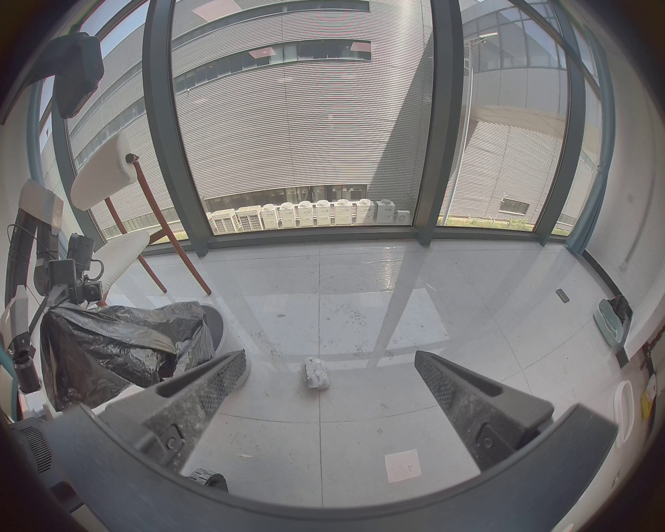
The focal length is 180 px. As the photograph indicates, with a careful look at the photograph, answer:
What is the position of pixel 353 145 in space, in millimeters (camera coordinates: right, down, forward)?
(120, -630, 813)

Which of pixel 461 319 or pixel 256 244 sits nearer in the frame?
pixel 461 319

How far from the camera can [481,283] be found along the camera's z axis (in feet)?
2.482

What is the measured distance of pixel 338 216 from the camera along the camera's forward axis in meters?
1.066

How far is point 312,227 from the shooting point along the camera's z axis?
1.102 metres

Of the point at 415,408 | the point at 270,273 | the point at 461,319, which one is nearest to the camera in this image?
the point at 415,408

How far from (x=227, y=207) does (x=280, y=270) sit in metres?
0.559

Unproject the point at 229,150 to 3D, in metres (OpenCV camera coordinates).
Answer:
(-0.548, -0.626, 0.781)

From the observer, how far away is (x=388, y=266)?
884 mm

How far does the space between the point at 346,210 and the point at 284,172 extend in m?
0.416

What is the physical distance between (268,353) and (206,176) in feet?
3.336

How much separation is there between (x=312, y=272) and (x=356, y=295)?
0.832 feet

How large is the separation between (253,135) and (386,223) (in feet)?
3.011

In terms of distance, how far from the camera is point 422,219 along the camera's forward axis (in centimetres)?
99.0

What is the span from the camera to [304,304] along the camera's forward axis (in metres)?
0.731

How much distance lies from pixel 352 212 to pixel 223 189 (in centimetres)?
78.9

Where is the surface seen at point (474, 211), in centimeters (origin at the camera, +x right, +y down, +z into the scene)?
(101.9, -39.6, 101.9)

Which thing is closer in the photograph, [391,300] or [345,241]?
[391,300]

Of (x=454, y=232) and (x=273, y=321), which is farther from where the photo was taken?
(x=454, y=232)

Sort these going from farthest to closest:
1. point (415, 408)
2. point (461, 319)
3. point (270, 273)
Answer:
point (270, 273)
point (461, 319)
point (415, 408)

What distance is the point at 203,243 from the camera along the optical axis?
102.7 cm

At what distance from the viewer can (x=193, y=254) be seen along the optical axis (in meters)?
1.057

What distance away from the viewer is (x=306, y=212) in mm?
1044
